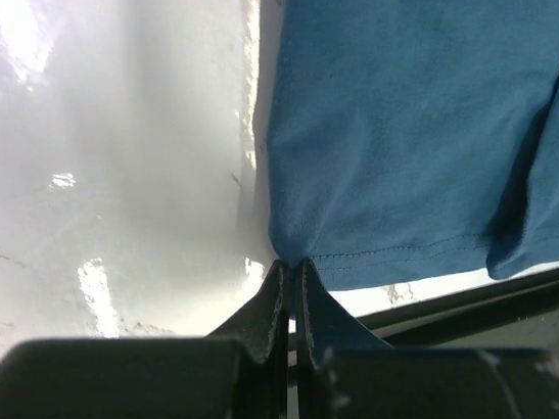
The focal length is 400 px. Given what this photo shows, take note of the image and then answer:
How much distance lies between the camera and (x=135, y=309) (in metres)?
0.143

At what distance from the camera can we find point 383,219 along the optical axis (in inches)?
6.03

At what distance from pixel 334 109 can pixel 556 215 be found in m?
0.140

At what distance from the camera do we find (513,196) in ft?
0.565

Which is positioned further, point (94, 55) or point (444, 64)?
point (444, 64)

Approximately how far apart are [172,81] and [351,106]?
0.053m

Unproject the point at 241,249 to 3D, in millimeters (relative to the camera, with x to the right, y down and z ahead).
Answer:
(-13, 14, 144)

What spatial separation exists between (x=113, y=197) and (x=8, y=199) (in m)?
0.026

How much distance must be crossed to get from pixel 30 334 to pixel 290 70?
120 millimetres

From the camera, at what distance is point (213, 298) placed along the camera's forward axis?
152mm

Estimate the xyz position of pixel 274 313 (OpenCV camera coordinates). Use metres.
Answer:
(-0.001, 0.025, 0.095)

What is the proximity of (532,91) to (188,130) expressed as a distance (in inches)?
4.88

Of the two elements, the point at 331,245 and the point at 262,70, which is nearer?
the point at 262,70

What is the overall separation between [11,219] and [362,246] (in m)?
0.117

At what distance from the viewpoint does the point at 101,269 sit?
0.427 feet

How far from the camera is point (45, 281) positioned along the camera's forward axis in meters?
0.126

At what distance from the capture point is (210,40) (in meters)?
0.105

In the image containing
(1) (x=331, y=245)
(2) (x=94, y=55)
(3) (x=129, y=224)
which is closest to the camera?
(2) (x=94, y=55)

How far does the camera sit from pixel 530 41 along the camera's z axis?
0.131 m

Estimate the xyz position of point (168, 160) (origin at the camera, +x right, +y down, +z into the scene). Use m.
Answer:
(-0.032, -0.014, 0.118)

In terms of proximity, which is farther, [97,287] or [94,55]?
[97,287]

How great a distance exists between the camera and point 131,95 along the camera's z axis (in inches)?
4.16

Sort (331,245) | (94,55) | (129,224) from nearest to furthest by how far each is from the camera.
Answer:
(94,55) → (129,224) → (331,245)
